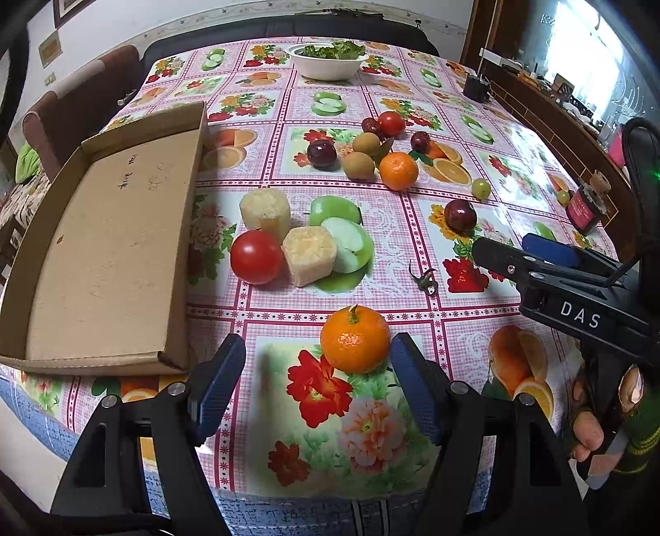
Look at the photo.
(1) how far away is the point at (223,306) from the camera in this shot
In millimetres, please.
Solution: Approx. 150 mm
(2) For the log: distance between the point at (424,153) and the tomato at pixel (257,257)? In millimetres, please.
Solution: Approx. 230 mm
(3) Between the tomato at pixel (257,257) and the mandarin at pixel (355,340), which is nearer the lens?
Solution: The mandarin
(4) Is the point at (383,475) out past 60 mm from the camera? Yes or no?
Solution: Yes
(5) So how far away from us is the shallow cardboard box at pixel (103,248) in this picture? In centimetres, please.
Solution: Approx. 16.1 cm
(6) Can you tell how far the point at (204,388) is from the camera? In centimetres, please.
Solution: Approx. 7.3 cm
